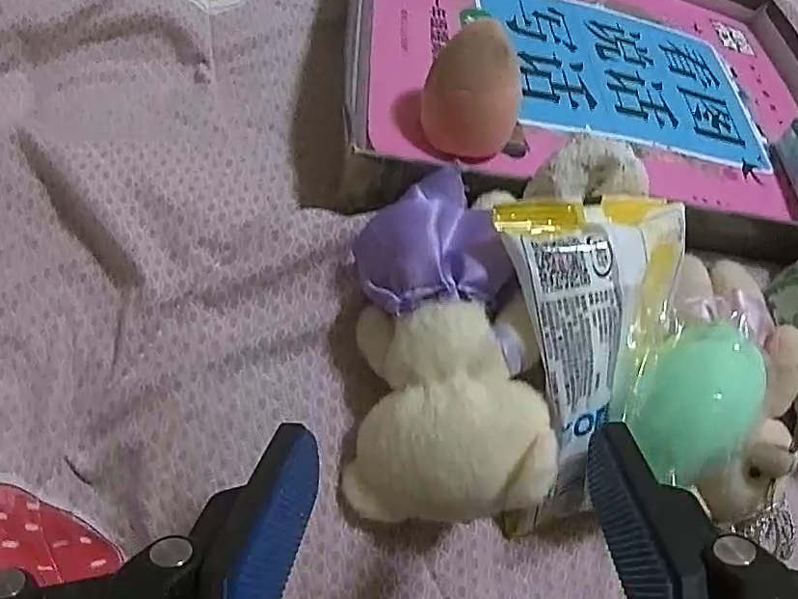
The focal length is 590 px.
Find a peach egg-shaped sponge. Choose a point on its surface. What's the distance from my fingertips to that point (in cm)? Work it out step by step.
Where the fingertips would meet: pixel (456, 436), depth ≈ 13.1 cm
Peach egg-shaped sponge: pixel (469, 86), depth ≈ 21.4 cm
Forward = object depth − fingertip depth = 21.4 − 13.1 = 8.3 cm
Right of the fingertips ≈ 0.5 cm
Down from the fingertips ≈ -10.8 cm
Distance = √(forward² + right² + down²) = √(8.3² + 0.5² + (-10.8)²) = 13.6 cm
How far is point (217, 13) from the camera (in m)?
0.24
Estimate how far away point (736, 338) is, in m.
0.17
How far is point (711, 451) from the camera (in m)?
0.16
